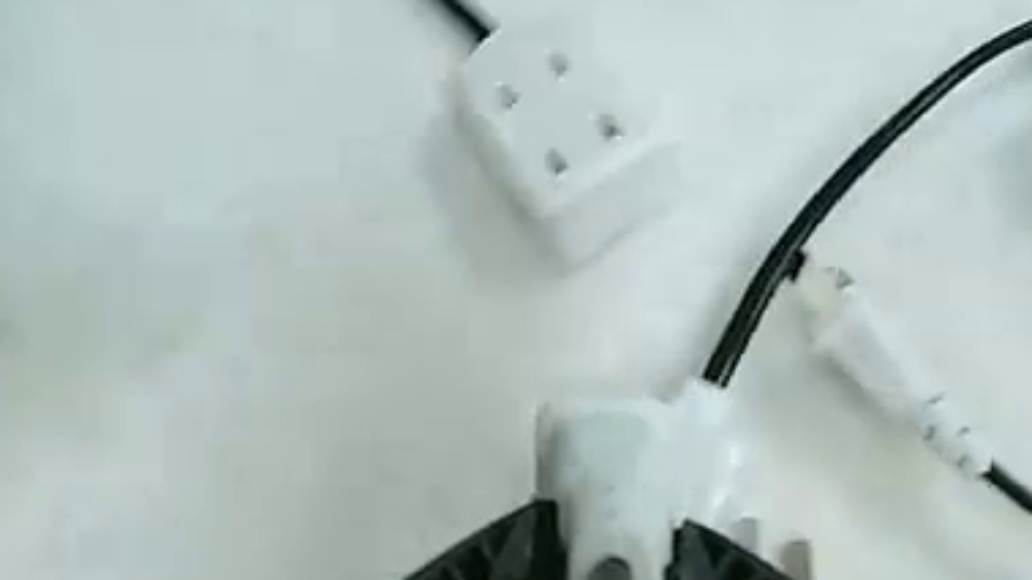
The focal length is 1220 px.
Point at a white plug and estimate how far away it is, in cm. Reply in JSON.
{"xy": [562, 132], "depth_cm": 24.2}
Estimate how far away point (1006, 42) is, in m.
0.249
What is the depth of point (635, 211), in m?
0.248
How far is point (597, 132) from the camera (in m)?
0.241
